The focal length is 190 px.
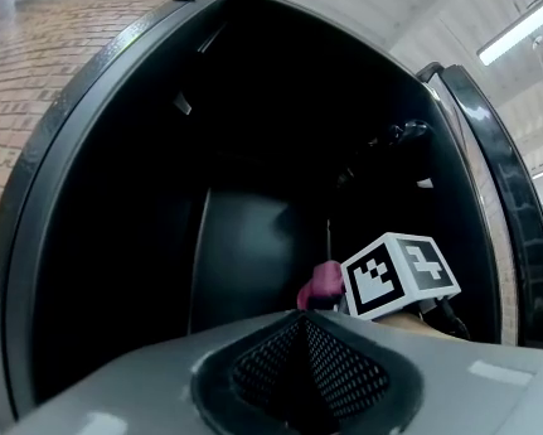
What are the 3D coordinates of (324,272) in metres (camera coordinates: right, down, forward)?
(0.082, 0.088, 0.285)

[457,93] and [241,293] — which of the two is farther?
[241,293]

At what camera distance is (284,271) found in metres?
0.379

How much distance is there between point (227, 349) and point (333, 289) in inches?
9.09

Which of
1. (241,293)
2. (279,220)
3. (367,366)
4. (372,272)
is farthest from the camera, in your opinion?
(279,220)

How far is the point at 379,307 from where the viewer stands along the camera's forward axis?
0.437 feet

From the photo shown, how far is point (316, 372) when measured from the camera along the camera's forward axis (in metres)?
0.090

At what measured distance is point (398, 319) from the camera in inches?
4.92

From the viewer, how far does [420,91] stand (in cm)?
20.6

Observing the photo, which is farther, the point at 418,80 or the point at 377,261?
the point at 418,80

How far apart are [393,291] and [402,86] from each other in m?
0.286

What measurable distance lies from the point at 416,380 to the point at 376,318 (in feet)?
0.381

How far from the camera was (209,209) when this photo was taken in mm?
373

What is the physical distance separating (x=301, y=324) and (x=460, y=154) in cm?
26.8

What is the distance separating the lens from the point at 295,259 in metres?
0.392

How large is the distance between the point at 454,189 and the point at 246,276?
0.362 m

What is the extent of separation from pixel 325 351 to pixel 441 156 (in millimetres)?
272

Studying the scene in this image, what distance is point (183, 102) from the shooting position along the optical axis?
142mm

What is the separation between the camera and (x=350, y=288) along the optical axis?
167mm

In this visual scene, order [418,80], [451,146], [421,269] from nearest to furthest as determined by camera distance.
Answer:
[421,269] → [451,146] → [418,80]

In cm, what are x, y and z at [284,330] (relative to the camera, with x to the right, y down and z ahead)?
(0.5, 6.0, 9.2)

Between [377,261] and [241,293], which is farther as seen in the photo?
[241,293]

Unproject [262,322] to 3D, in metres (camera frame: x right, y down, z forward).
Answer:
(-0.006, 0.054, 0.091)
